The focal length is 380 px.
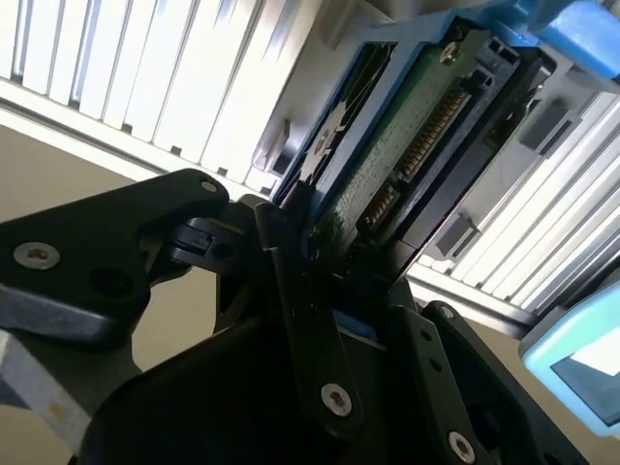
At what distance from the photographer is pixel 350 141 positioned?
12.5cm

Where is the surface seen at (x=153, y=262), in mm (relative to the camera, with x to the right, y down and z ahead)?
(-38, 6, 92)

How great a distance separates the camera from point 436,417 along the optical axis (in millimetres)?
69

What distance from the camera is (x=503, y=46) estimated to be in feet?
0.28

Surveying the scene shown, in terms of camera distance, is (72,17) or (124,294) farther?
(72,17)

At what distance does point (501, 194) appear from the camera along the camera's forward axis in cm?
33.4

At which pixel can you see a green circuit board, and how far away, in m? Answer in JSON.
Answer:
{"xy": [387, 165], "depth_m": 0.102}

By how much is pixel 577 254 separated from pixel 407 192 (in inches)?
14.53

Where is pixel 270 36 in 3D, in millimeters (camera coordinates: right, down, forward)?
(-29, -143, 272)

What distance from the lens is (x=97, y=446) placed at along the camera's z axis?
0.05m

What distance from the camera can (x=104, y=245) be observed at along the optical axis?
0.07 meters

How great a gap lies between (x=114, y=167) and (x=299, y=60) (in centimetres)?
17.4

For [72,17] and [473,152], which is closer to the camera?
[473,152]

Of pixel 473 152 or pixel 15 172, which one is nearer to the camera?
pixel 473 152

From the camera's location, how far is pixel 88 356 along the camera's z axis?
0.06 meters

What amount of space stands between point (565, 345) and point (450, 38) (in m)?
0.40

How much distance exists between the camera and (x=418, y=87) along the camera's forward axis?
0.10 m
